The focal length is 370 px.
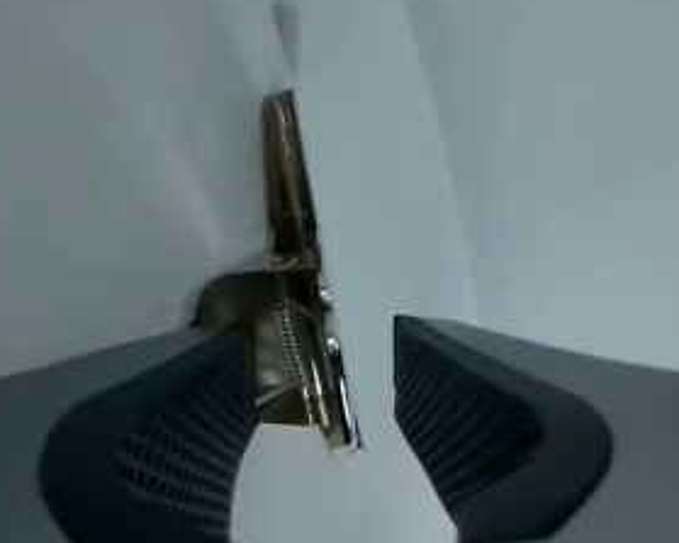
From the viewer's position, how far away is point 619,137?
0.384 meters

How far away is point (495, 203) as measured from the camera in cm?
49.8

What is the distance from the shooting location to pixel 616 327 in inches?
21.71

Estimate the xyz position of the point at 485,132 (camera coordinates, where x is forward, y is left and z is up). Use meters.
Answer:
(0.443, -0.196, 0.172)

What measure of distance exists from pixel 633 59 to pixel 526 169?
194 mm

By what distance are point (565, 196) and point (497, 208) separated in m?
0.096

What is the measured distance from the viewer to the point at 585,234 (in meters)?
0.482

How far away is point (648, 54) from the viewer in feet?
1.010

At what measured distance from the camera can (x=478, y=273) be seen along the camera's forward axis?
0.576 meters

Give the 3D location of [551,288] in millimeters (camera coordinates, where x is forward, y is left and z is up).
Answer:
(551, -326, -42)

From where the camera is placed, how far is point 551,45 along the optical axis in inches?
13.84

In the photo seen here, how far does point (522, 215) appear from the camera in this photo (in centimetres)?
49.5

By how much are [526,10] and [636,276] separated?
415mm

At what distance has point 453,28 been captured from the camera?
37.6cm

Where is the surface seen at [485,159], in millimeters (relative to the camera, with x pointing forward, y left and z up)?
(465, -200, 142)
